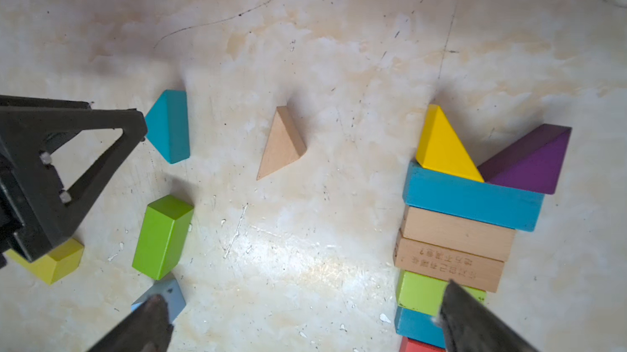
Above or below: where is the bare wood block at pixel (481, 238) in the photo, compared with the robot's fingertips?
In the photo, the bare wood block at pixel (481, 238) is above the robot's fingertips.
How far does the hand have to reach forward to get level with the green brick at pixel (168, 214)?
The green brick at pixel (168, 214) is 131 millimetres ahead.
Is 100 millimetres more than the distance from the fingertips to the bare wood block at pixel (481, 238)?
nope
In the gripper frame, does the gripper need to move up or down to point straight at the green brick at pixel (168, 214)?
In the gripper's own frame, pointing straight at the green brick at pixel (168, 214) requires the gripper to move down.
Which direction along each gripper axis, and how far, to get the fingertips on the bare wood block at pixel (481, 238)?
In the end effector's own frame, reaching the bare wood block at pixel (481, 238) takes a move of 130 millimetres to the right, 64 millimetres down and 98 millimetres forward.
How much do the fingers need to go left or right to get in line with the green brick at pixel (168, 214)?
121 millimetres to the left, more or less.
